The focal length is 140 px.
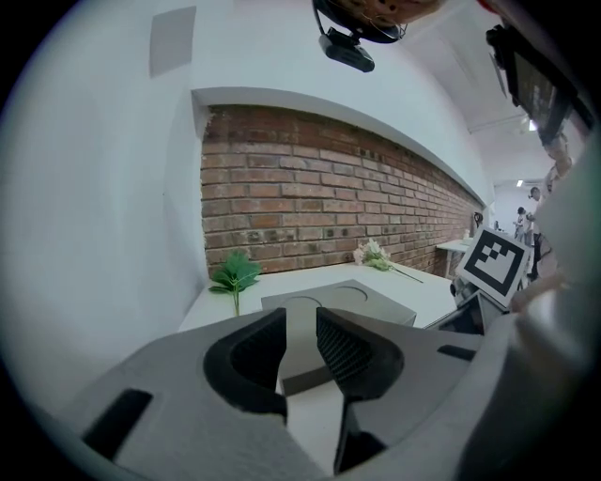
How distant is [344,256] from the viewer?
646mm

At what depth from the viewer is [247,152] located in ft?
1.545

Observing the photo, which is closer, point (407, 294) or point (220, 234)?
point (407, 294)

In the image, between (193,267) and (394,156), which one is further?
(394,156)

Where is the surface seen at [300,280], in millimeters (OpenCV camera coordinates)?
(1, 141, 477)

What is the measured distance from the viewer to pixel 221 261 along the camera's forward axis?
0.481 meters

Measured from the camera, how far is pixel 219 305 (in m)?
0.316

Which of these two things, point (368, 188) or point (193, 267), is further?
point (368, 188)

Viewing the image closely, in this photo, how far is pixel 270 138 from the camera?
0.490m

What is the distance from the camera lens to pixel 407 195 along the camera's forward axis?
0.762 meters

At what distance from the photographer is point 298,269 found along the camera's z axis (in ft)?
1.901

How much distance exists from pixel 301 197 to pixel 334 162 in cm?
23.5

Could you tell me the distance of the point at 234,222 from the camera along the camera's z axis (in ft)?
1.590

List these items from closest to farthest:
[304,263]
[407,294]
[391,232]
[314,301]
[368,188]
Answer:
1. [314,301]
2. [407,294]
3. [304,263]
4. [368,188]
5. [391,232]

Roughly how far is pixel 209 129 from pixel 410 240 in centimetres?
124.5

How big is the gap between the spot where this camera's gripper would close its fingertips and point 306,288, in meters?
0.320

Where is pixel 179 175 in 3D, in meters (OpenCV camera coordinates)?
(-0.340, -0.183, 0.310)

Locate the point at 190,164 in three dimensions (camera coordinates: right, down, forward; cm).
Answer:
(-35.7, -24.4, 36.1)

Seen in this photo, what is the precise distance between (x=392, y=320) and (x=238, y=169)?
61.3cm

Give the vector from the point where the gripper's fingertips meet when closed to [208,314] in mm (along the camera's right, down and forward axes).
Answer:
(-222, 123, 168)

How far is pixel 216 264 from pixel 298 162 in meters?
0.512

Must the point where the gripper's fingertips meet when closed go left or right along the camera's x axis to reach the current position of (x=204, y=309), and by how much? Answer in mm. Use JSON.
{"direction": "left", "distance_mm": 246}

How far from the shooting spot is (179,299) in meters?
0.278

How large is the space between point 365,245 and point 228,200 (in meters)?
0.582

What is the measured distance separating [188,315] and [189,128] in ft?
1.817

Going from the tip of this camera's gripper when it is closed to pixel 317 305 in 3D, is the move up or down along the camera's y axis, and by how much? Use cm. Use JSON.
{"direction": "down", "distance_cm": 7.0}

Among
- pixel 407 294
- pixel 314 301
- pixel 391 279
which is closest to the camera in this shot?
pixel 314 301
